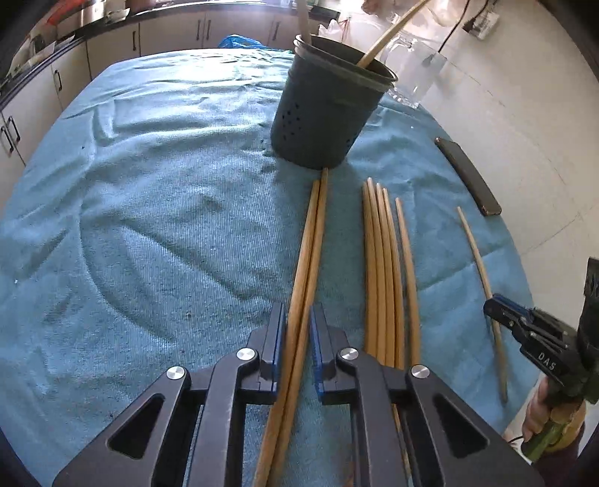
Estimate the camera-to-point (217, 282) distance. 13 cm
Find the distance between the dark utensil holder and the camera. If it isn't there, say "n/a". 14 cm
